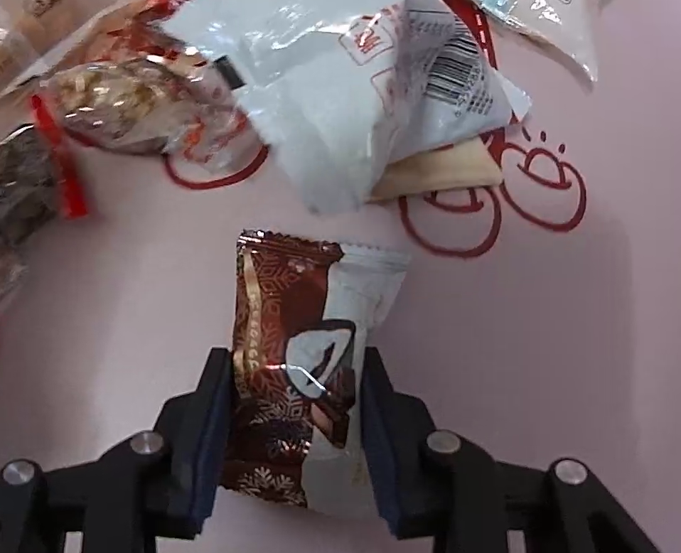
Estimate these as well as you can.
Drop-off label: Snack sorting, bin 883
[request] I'd like the distance from the camera to the white foil bag at pixel (x=349, y=71). Give it in cm. Leave out the unit.
[reply] 8.5
[request] What distance separates the spot at (x=162, y=434) from the spot at (x=264, y=497) in cm? Leave out the unit.
[reply] 4.5
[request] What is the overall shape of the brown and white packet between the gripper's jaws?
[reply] Roughly rectangular
[request] Is the spot at (x=162, y=434) at less than 3.2 centimeters from the camera? (Y/N)
[reply] N
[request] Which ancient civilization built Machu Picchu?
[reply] Machu Picchu was built by the Inca civilization.
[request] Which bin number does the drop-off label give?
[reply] Bin 883
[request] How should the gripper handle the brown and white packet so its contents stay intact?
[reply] Hold it by its sides with light, even pressure so the contents aren't crushed.
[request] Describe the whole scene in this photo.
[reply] A dark two-jawed gripper is positioned around a small wrapped packet on a pinkish surface with red line drawings. More packets, some clear and some white, are gathered towards the top and left of the view.
